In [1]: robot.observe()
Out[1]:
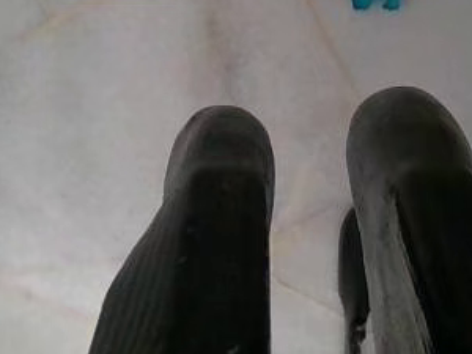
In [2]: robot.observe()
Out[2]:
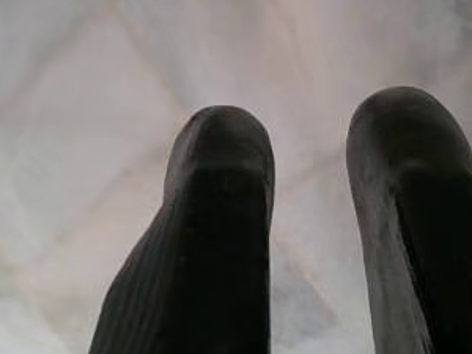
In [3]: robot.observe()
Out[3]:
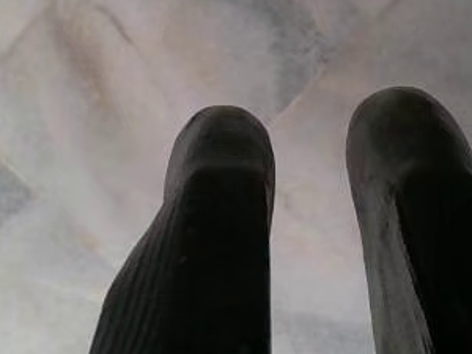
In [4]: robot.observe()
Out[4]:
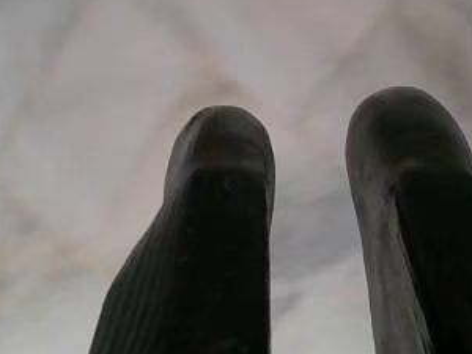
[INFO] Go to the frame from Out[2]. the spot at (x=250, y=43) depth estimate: 675 millimeters.
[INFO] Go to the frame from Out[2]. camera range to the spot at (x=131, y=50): 698 millimeters.
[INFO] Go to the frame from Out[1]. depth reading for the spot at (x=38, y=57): 699 millimeters.
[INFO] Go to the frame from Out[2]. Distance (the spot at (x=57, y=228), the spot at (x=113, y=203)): 70 millimeters.
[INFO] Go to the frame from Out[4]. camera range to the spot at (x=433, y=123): 86 millimeters.
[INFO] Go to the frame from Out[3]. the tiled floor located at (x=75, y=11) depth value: 730 millimeters.
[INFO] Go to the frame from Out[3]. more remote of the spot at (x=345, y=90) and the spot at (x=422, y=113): The spot at (x=345, y=90).
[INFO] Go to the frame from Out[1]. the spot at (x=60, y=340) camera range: 716 millimeters.
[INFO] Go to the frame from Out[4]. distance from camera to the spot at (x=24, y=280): 763 millimeters.
